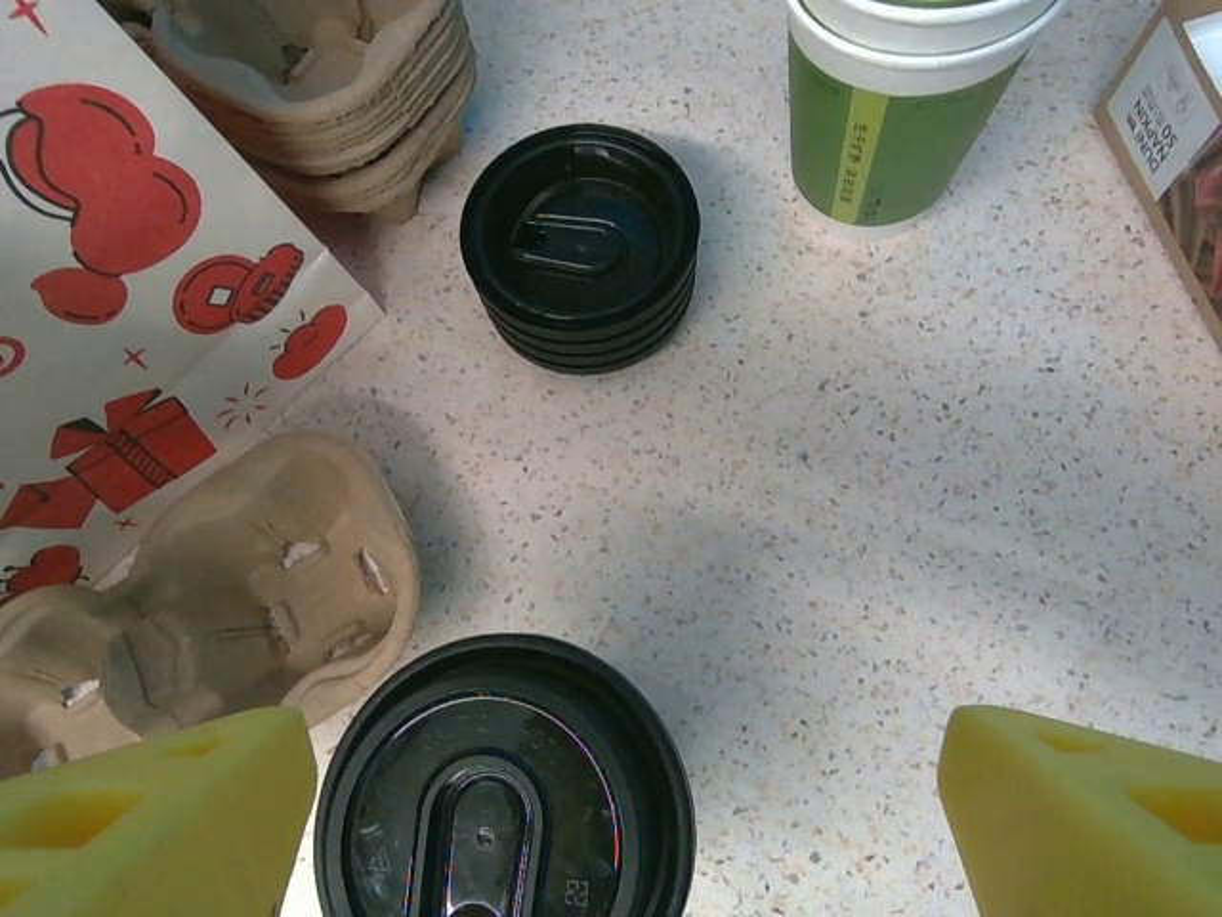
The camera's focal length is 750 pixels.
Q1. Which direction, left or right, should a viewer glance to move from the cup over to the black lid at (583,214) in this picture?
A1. left

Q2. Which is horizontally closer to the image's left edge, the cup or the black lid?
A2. the black lid

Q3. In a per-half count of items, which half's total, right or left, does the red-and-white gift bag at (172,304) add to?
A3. left

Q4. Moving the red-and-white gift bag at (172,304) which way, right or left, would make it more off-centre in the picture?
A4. left

